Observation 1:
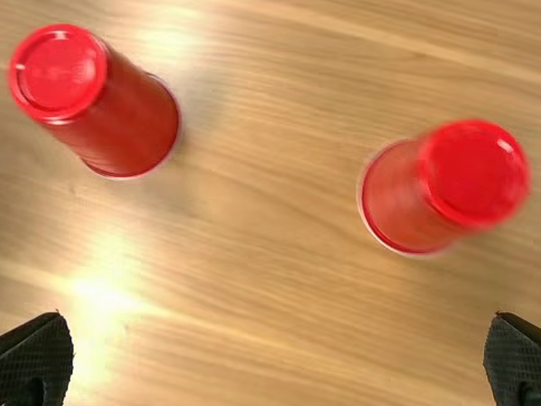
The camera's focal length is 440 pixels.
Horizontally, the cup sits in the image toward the left.
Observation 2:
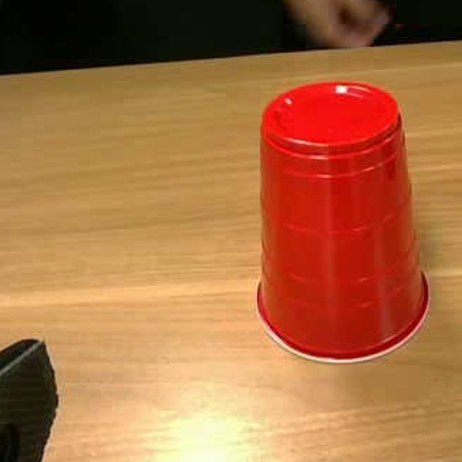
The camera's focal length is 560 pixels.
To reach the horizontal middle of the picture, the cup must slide left.
